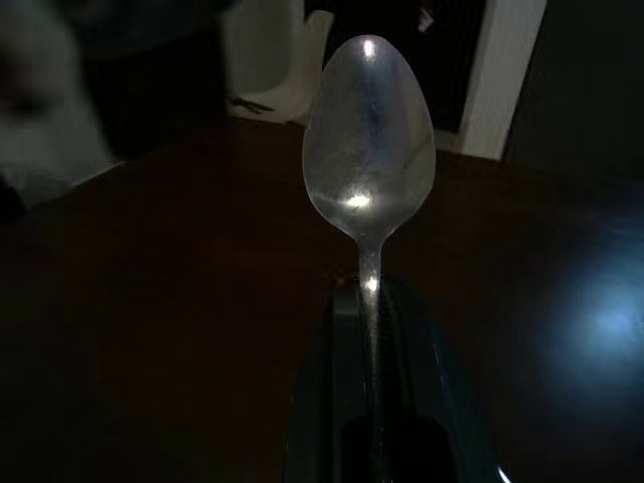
1. If I'm looking through this camera, how far away is the spot at 422,323? In centimeters, please.
The camera is 8.4 cm from the spot at 422,323.
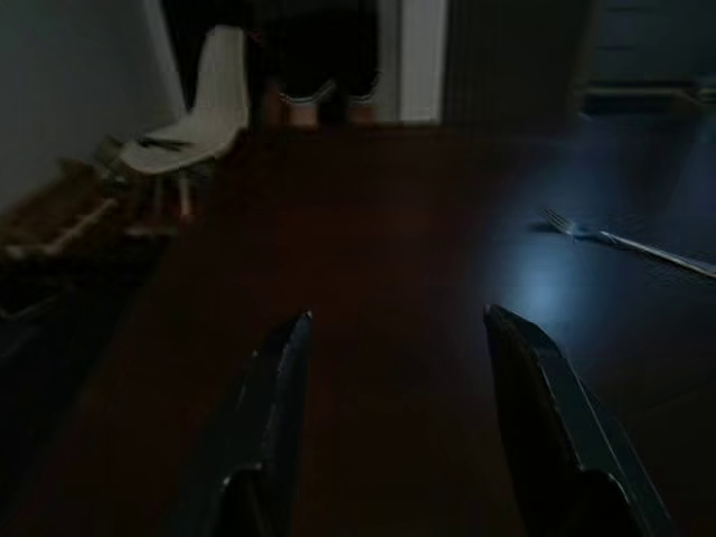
2. If I'm looking through this camera, how far away is the spot at 531,234? In centimeters, please.
The camera is 37.8 cm from the spot at 531,234.
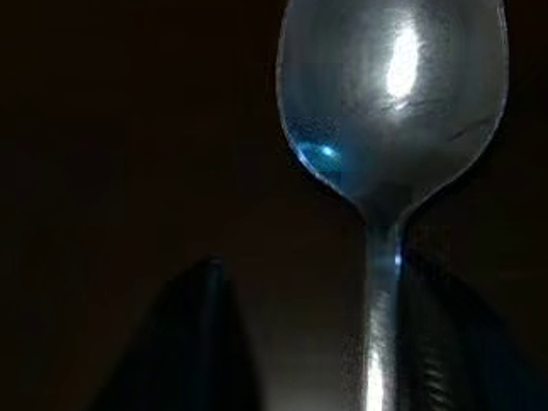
3. If I'm looking through this camera, how far away is the spot at 389,170? In centimeters, please.
The camera is 11.0 cm from the spot at 389,170.
